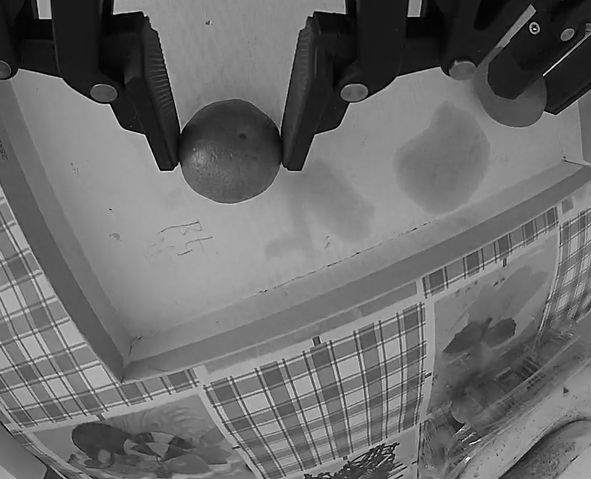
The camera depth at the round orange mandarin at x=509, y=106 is 13.8cm.
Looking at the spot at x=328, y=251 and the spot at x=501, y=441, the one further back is the spot at x=501, y=441.
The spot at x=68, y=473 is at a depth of 17.6cm.
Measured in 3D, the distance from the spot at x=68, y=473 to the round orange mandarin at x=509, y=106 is 34.2cm.
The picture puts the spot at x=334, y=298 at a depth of 14.4cm.
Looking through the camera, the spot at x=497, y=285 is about 19.6cm away.
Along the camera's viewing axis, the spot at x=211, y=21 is 11.9cm out.
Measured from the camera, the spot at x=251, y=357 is 16.6cm away.
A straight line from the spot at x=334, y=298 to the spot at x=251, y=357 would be 5.4cm long.
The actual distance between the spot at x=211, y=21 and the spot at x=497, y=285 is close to 20.6cm.
